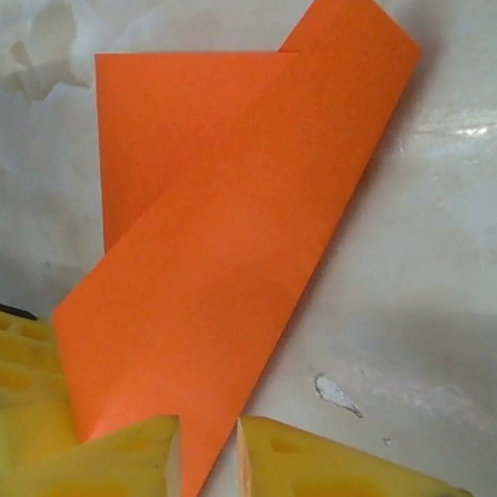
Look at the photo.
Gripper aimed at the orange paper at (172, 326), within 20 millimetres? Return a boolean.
true
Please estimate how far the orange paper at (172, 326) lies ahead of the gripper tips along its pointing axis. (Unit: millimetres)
38 millimetres
